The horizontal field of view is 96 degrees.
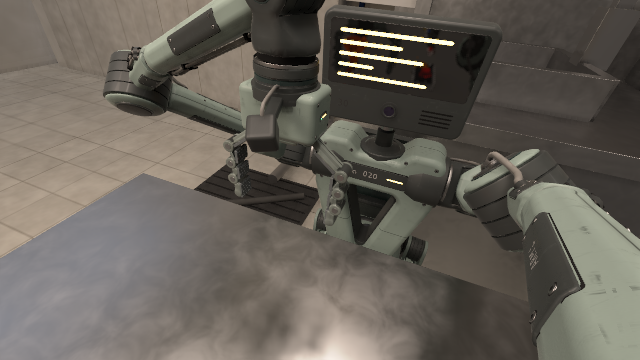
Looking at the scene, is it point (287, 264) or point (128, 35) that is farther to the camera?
point (128, 35)

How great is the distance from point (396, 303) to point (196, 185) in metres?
1.963

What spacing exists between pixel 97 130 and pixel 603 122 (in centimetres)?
359.4

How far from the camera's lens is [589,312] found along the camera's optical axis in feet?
0.201

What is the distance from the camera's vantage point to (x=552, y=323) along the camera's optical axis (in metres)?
0.070

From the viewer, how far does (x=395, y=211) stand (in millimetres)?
667

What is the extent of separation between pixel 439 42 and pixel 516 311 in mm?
457

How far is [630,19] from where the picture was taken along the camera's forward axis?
1207 mm

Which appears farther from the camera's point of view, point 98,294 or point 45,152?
point 45,152

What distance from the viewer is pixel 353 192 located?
0.751 metres

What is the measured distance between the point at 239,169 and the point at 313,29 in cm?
18.8

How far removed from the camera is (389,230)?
70.2 centimetres

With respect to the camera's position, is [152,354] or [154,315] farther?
[154,315]

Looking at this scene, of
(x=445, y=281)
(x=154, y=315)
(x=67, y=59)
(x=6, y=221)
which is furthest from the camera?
(x=67, y=59)

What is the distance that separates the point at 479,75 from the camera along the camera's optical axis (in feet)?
1.419

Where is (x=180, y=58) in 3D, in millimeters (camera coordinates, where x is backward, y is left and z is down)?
(-337, 164, -142)

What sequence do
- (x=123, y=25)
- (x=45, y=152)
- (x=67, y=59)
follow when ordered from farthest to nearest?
(x=67, y=59) > (x=123, y=25) > (x=45, y=152)

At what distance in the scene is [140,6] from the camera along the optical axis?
10.224ft

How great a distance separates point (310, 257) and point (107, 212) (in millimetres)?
438

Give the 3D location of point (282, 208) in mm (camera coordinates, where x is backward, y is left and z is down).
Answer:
(-1978, 258, 196)

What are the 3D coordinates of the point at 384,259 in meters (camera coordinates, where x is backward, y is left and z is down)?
(-0.557, -0.125, 0.154)

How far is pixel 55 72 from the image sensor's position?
12.746ft

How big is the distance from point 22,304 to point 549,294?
2.107 feet
